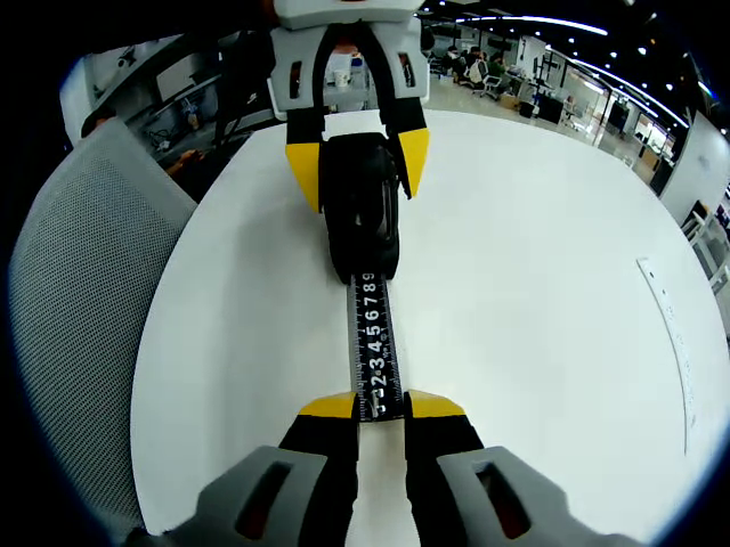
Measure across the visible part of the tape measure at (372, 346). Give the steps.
Actual size ≈ 2.3 cm
Edges: (354, 349), (394, 344)
Size in pixels = √((394 - 354)² + (349 - 344)²) = 40 px
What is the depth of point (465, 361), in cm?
13.6
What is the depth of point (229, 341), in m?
0.148
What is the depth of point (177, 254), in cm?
20.3
